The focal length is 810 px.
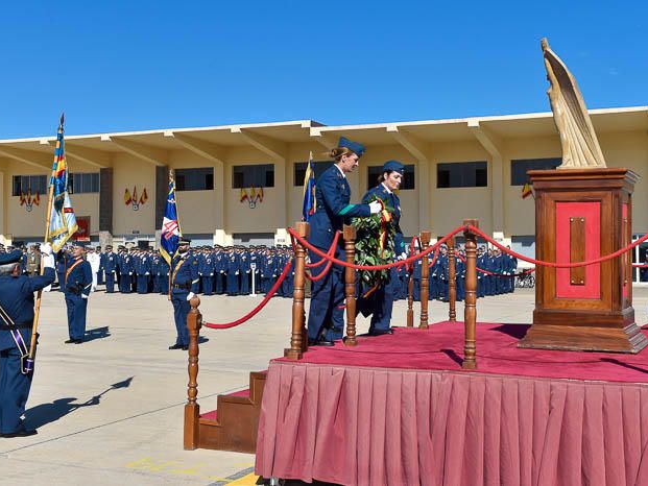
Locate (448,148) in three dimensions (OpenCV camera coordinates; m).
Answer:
(5.04, -3.84, 32.81)

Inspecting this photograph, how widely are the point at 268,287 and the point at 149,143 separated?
12093 mm

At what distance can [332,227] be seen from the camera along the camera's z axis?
7029mm

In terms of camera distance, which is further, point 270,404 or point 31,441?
point 31,441

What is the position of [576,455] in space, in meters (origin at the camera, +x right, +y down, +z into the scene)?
(1.42, 1.20, 4.56)

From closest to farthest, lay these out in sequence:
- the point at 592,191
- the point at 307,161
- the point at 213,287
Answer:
1. the point at 592,191
2. the point at 213,287
3. the point at 307,161

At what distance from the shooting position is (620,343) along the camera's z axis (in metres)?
6.08

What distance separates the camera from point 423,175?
3286 centimetres

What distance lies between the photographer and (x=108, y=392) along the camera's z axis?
8.70 meters

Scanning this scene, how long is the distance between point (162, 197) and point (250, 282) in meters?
10.7

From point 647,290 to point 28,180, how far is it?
94.3ft

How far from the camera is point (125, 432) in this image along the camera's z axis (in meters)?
6.82

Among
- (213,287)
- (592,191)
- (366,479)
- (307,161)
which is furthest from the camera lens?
(307,161)

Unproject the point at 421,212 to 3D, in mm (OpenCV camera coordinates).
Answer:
(3966, -1259, 33014)

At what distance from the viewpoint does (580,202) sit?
20.3 feet

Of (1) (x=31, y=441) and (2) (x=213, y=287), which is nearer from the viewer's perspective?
(1) (x=31, y=441)

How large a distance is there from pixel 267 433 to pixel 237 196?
31123 mm

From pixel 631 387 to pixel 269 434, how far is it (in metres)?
2.26

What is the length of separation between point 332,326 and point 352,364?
1796mm

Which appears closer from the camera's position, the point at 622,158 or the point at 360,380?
the point at 360,380

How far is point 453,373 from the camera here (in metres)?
5.02

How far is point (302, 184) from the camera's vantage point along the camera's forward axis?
34.8 meters

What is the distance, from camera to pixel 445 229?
32744 millimetres
